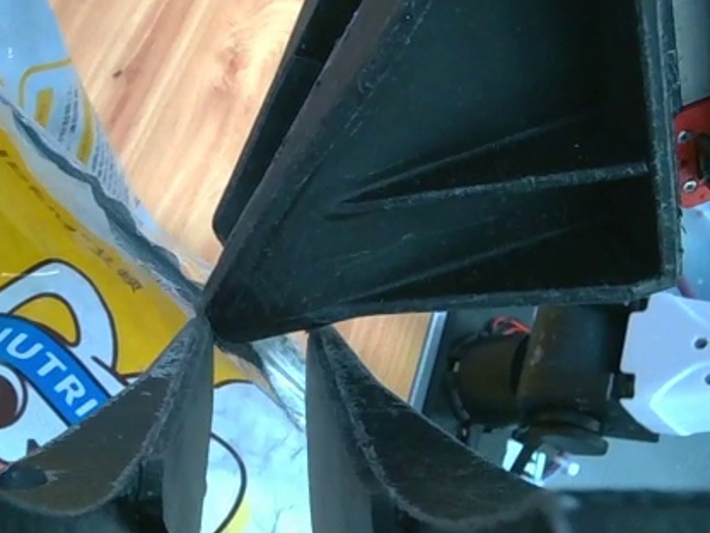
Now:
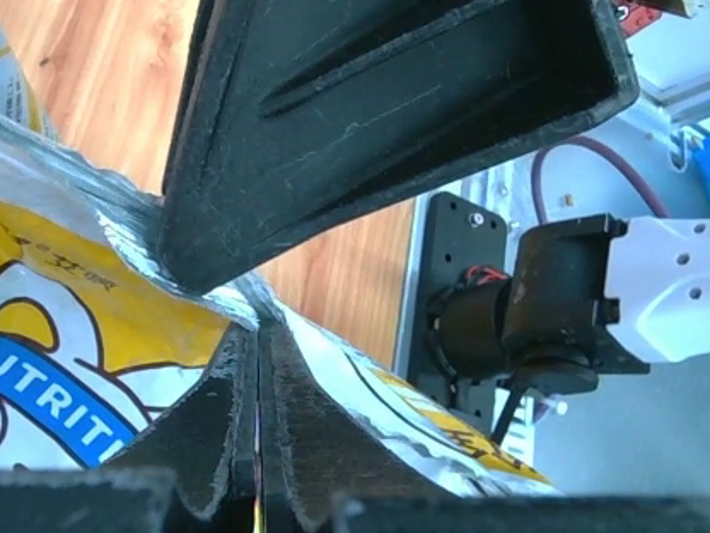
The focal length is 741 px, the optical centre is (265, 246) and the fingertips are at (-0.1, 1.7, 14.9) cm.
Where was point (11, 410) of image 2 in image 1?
[31, 391]
